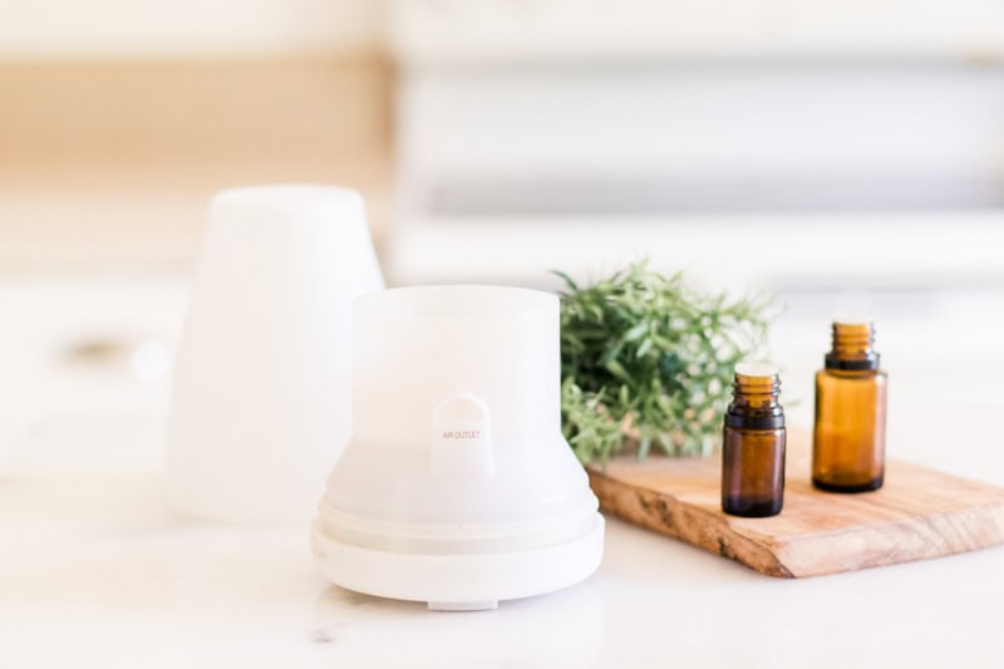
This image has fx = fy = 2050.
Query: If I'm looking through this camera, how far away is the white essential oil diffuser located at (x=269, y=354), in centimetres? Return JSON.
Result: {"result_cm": 79.5}
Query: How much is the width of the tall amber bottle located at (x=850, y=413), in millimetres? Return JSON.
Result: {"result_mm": 27}
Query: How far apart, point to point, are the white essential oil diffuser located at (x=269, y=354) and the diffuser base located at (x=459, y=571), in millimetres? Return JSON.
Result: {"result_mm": 152}
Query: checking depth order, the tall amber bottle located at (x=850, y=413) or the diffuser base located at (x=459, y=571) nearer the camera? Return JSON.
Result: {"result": "diffuser base"}
